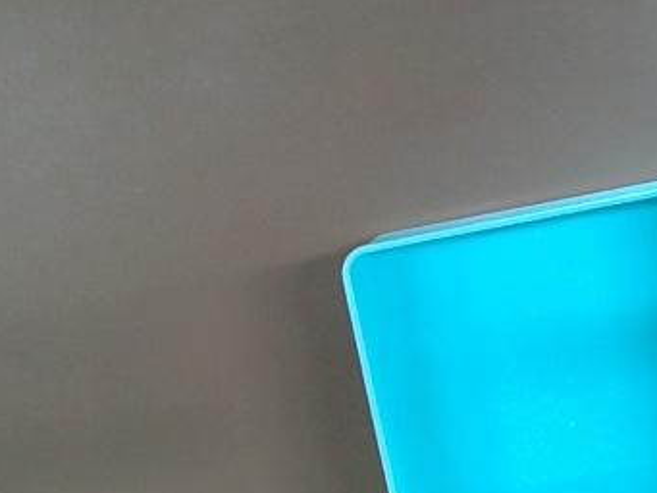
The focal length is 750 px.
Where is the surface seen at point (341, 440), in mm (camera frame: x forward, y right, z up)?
(518, 10, -135)

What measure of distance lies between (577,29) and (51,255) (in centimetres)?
37.7

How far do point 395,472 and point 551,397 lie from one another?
0.136 meters

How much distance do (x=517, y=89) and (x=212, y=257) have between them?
228 mm

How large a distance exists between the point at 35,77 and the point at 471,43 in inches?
11.17

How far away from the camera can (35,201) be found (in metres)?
0.512

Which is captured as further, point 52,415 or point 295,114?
point 52,415

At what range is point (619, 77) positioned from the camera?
0.465 meters

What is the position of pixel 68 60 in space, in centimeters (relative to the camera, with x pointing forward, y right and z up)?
(49.6, -16.9, 12.1)

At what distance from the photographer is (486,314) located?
49.7 cm

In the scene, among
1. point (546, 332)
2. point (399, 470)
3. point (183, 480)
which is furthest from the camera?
point (183, 480)

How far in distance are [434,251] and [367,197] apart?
0.057 m

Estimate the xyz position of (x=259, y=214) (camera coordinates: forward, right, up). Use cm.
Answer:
(50.0, -4.5, 2.1)

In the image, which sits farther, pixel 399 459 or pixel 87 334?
pixel 87 334

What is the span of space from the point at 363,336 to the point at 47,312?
24.2 cm

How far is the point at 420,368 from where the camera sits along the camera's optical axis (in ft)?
1.660

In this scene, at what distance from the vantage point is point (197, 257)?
50.8 cm

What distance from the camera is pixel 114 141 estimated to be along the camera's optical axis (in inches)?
19.72

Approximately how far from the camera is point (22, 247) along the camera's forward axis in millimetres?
518

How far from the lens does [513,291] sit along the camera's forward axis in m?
0.492

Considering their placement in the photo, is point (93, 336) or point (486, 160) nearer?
point (486, 160)

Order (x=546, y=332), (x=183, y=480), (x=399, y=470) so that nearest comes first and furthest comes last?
(x=399, y=470)
(x=546, y=332)
(x=183, y=480)

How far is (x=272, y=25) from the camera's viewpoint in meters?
0.480
